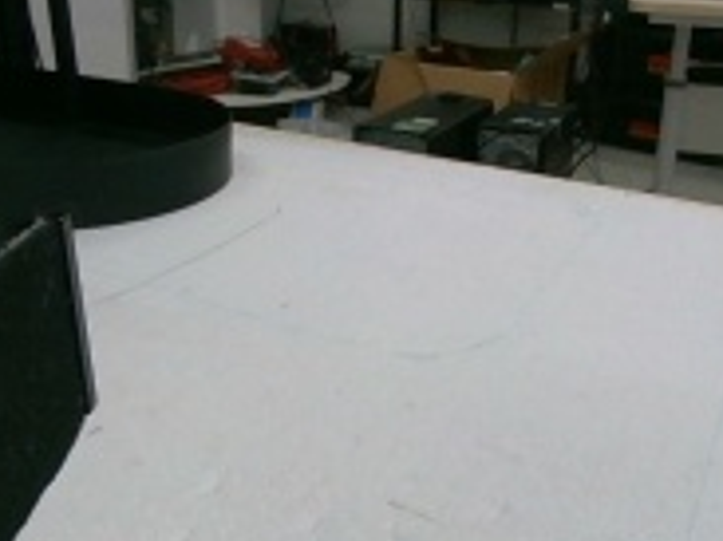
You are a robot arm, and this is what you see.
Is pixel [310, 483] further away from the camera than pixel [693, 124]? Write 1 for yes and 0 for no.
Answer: 0
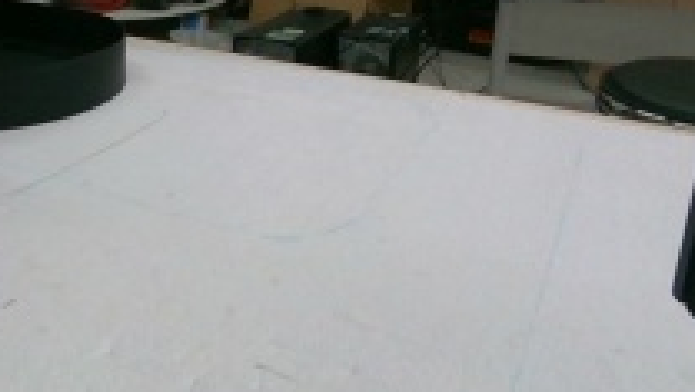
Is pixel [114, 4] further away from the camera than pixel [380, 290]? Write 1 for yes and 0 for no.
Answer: 1
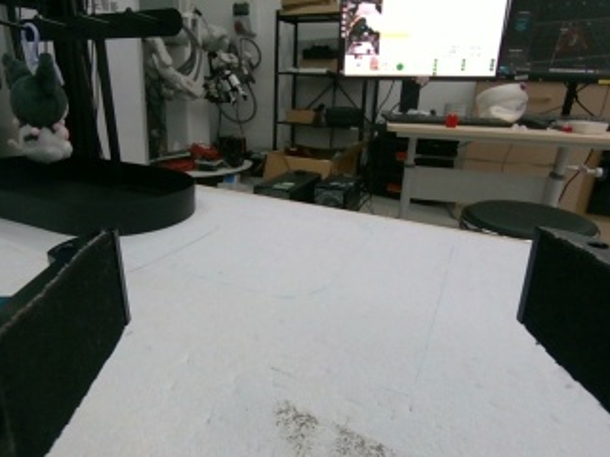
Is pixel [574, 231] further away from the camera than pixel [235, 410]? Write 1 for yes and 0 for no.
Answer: 1
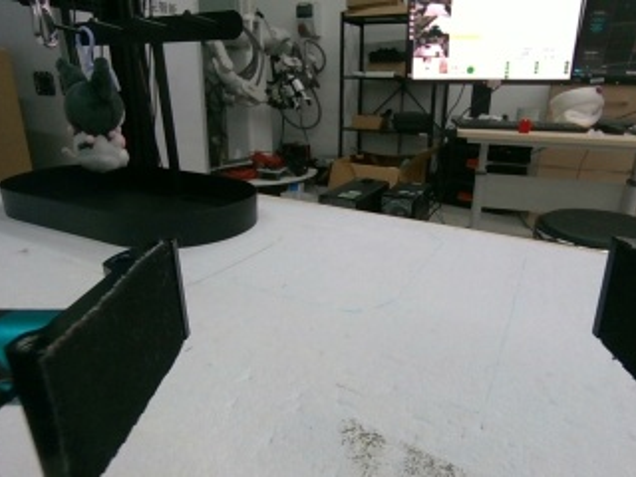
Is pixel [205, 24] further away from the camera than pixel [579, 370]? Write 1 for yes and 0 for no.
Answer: 1
